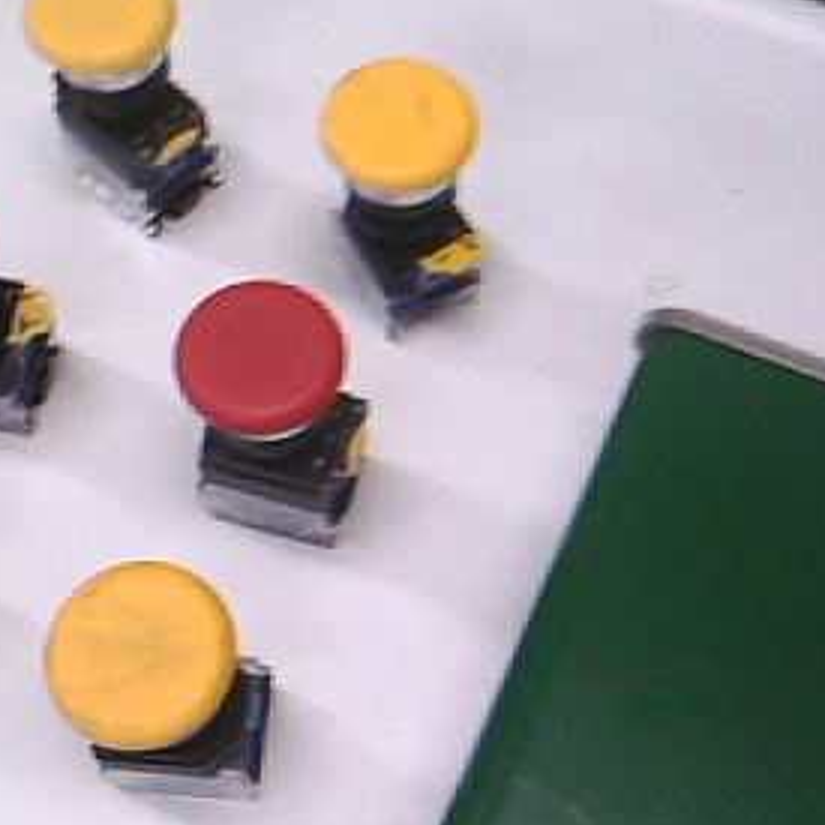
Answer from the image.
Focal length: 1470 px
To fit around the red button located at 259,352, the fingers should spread 36 millimetres.
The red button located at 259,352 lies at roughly 319 millimetres from the camera.
